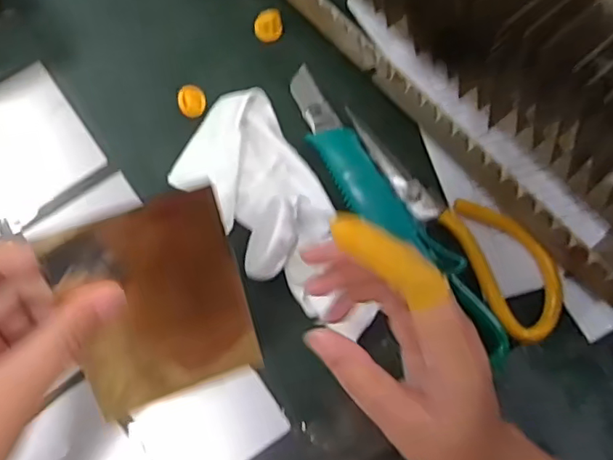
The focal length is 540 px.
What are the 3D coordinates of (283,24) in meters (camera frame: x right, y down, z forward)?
(-0.018, -0.155, 0.405)

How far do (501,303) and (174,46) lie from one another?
0.958ft

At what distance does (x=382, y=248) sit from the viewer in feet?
0.80

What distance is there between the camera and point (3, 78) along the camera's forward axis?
0.38 metres

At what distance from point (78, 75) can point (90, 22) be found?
1.70 inches

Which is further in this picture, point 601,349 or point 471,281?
point 601,349

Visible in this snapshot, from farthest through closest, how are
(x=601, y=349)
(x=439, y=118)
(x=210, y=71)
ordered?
(x=601, y=349) > (x=210, y=71) > (x=439, y=118)

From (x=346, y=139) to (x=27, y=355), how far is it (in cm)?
25.5

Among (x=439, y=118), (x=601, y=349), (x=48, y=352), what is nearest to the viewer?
(x=48, y=352)

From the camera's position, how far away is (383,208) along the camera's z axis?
371 millimetres

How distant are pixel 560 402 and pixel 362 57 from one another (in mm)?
942

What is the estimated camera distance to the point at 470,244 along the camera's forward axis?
0.38m

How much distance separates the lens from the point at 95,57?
0.39m

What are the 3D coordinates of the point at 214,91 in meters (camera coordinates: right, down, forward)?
(-0.068, -0.102, 0.391)

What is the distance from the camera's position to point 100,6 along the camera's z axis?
39.9 centimetres

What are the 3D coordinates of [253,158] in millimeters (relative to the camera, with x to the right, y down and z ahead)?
(-38, -51, 377)

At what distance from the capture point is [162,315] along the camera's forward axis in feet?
1.44

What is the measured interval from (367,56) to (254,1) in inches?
4.11

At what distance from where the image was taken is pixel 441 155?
394mm

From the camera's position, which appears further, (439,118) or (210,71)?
(210,71)

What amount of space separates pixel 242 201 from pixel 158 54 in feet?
0.43

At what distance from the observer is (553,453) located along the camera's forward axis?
1.09m
